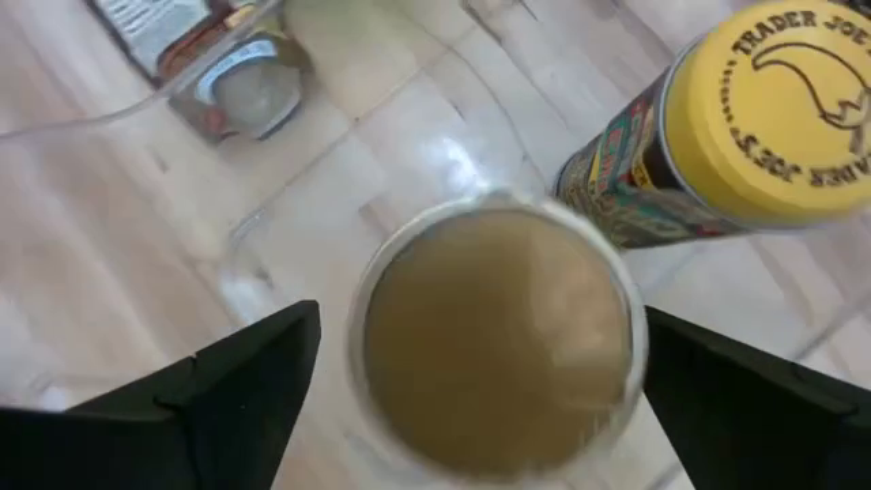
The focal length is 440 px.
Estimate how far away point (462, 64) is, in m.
0.208
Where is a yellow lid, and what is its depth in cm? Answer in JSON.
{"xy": [775, 116], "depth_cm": 9.0}
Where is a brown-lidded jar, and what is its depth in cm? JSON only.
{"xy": [497, 334], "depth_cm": 8.6}
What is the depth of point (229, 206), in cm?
20.5
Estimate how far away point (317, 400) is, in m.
0.199
